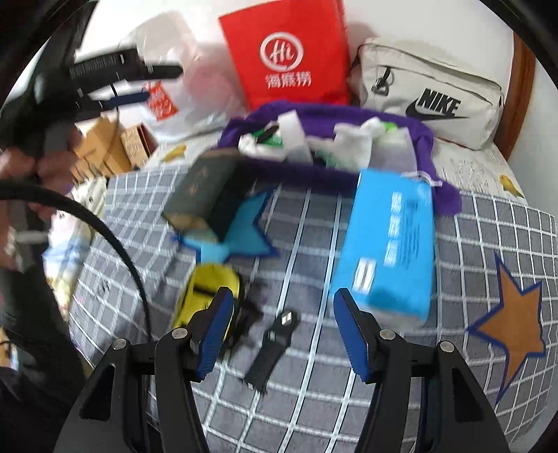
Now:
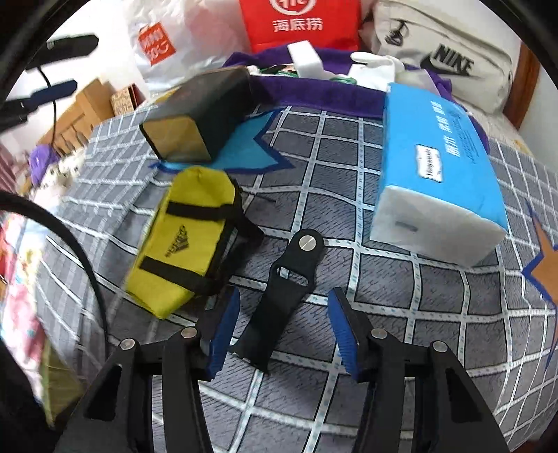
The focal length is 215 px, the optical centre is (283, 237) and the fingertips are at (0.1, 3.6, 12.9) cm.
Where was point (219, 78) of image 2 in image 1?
[219, 169]
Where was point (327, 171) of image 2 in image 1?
[306, 259]
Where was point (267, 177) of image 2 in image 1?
[262, 262]
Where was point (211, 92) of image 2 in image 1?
[213, 189]
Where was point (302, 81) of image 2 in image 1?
[288, 166]
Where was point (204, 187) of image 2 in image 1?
[218, 278]
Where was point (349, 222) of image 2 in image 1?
[317, 302]
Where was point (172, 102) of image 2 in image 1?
[184, 194]
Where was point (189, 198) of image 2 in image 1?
[208, 284]
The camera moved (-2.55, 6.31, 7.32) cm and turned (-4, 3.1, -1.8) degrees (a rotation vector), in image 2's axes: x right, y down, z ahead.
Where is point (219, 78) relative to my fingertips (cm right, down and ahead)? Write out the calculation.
In image 1: (219, 169)
Lens distortion: too large to triangulate
Depth ≈ 17.9 cm
Right of the camera ≈ -7.0 cm
Down from the camera ≈ -17.3 cm
From the fingertips = (right, down, depth) - fingertips = (-7.0, -17.3, 17.9) - (0.1, 3.6, 12.9) = (-7.1, -20.9, 5.0) cm
Between the fingers? no
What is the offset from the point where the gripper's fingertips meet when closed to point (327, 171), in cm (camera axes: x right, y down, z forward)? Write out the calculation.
In image 1: (306, 259)
Lens distortion: small
With the camera's turn undone = (306, 259) rotated by (4, -3.1, 1.8) degrees = (294, 244)
Shift in y = 244 - 171 = 73 px
Pixels from centre = 244 - 237 = 7 px
Depth = (focal length * move down - pixels from centre * move ahead) / shift = (215 * 6.31 - 7 * 7.32) / 73 = (1356.65 - 51.24) / 73 = 1305.41 / 73 = 17.9 cm
Right of the camera ≈ 3.9 cm
Down from the camera ≈ -5.7 cm
From the fingertips = (right, down, depth) - fingertips = (3.9, -5.7, 17.9) - (0.1, 3.6, 12.9) = (3.8, -9.3, 5.0) cm
Between the fingers? no
